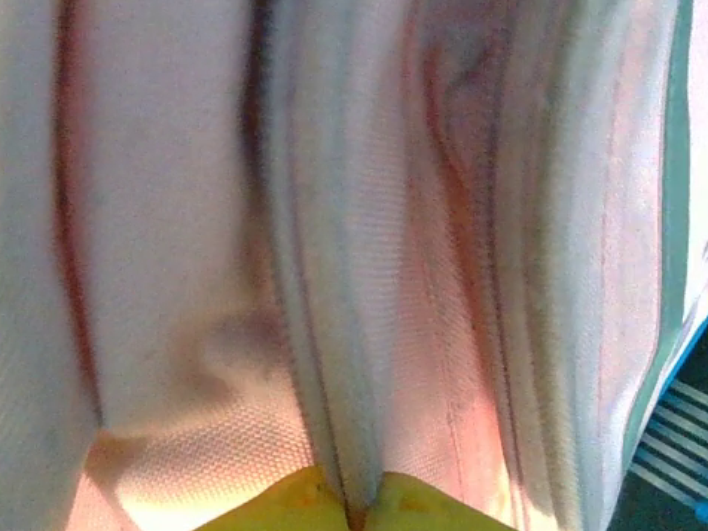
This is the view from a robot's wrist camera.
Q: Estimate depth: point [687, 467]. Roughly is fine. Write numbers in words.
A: twenty-five inches
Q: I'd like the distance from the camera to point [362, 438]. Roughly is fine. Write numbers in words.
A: three inches
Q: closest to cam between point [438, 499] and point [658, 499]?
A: point [438, 499]
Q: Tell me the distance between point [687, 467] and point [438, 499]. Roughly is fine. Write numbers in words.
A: twenty-eight inches
